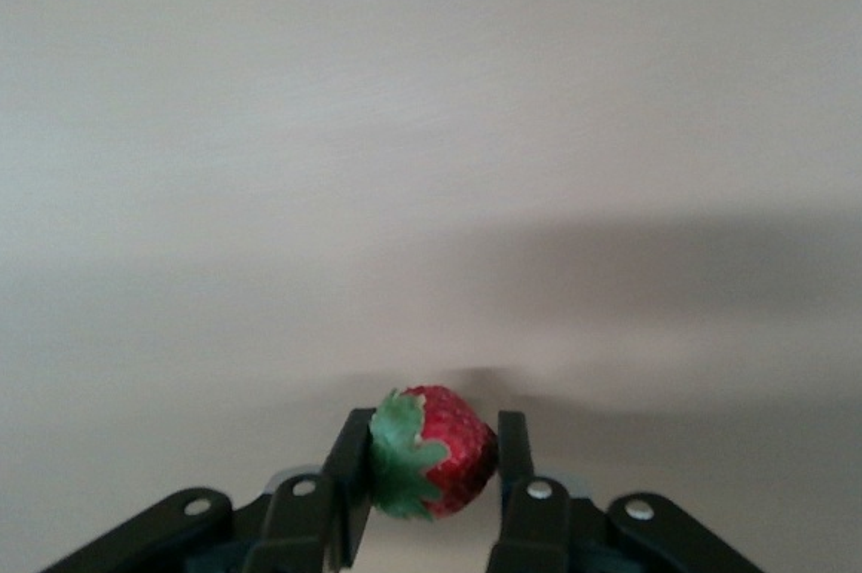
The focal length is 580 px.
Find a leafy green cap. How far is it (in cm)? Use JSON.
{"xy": [396, 462], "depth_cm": 13.3}
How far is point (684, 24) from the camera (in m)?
0.157
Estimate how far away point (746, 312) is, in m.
0.162
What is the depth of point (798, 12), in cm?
15.3
